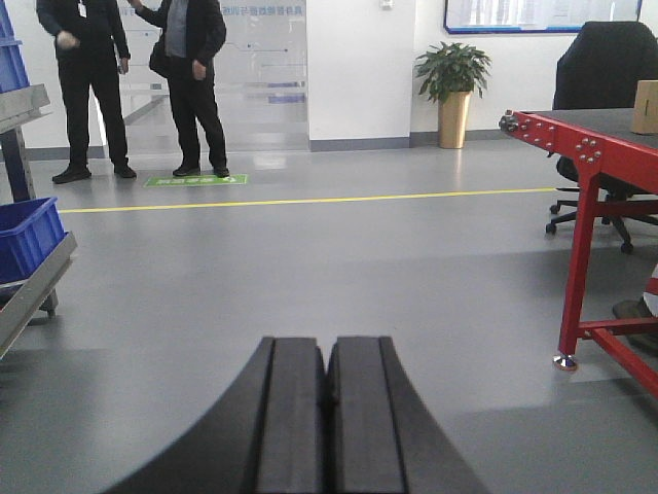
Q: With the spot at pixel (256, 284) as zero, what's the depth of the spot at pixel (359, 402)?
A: -2.15 metres.
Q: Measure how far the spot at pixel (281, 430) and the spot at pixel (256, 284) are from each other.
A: 2.18 metres.
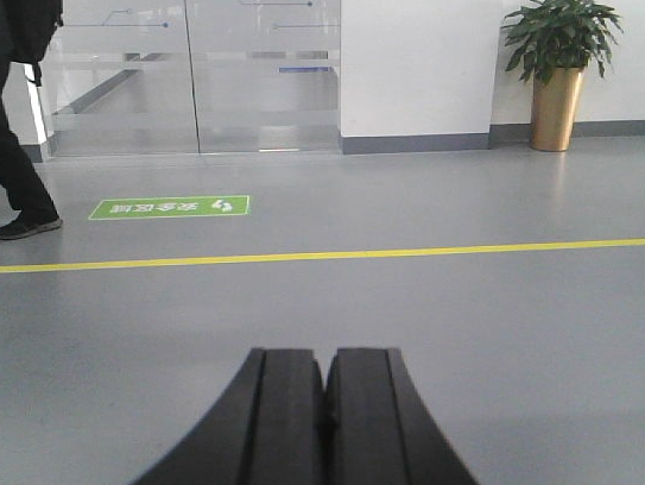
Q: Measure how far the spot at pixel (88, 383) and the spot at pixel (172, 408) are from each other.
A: 0.27 metres.
